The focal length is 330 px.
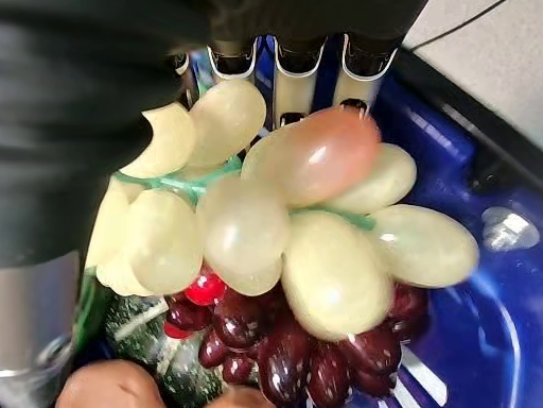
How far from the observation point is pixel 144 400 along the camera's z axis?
23.7 cm

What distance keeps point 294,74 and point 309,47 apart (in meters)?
0.01

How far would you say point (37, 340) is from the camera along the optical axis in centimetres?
6.7

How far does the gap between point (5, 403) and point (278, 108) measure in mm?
122

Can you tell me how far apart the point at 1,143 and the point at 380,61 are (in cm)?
9.6

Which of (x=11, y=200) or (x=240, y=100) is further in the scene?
(x=240, y=100)

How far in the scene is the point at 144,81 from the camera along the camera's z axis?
56 millimetres

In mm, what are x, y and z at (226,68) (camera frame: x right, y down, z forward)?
(-16, -48, 121)

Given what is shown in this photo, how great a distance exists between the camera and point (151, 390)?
244 mm

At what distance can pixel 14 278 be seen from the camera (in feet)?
0.19

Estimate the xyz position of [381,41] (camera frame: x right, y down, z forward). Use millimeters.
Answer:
(29, -43, 93)

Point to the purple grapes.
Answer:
(296,366)

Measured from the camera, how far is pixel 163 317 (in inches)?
11.06

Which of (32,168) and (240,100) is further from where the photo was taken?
(240,100)

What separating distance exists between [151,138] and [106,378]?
0.24 metres

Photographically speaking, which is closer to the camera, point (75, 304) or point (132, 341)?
point (75, 304)

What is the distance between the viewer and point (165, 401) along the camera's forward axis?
0.863 feet

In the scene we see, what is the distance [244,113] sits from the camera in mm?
120
